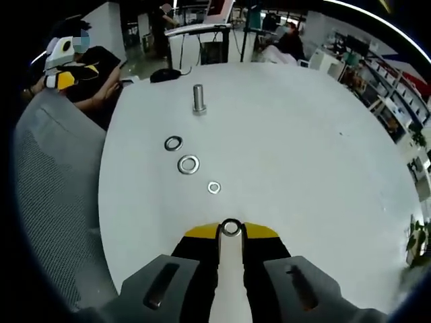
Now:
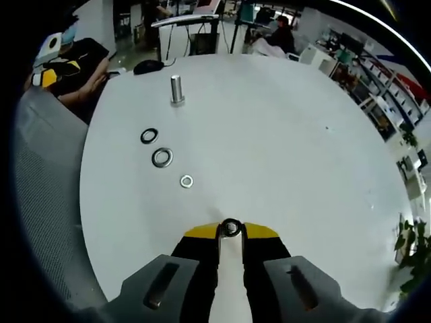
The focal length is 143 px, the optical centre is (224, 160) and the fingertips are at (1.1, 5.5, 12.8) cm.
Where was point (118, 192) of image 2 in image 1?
[141, 198]
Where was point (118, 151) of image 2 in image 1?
[140, 157]
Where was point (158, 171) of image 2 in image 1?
[185, 178]
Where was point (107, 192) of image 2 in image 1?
[129, 198]
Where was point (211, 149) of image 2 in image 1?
[237, 156]
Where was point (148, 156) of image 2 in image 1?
[173, 163]
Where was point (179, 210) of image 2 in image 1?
[207, 215]
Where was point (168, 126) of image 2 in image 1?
[192, 133]
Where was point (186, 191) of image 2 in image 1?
[214, 197]
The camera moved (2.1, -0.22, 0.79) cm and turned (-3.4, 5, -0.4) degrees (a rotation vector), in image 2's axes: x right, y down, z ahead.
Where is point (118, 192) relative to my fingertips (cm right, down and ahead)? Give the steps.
Match in image 1: (141, 198)
Lens distortion: too large to triangulate
Depth by eye ≈ 17.5 cm
Right of the camera ≈ -16.8 cm
Down from the camera ≈ 5.1 cm
From the fingertips = (right, down, depth) − fingertips = (-16.8, 5.1, 17.5) − (1.1, 5.5, 12.8) = (-17.9, -0.4, 4.7) cm
Between the fingers? no
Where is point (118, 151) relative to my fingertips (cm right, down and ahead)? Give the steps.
Match in image 1: (140, 157)
Lens distortion: too large to triangulate
Depth by eye ≈ 21.0 cm
Right of the camera ≈ -19.7 cm
Down from the camera ≈ -1.8 cm
From the fingertips = (right, down, depth) − fingertips = (-19.7, -1.8, 21.0) − (1.1, 5.5, 12.8) = (-20.8, -7.3, 8.2) cm
Between the fingers? no
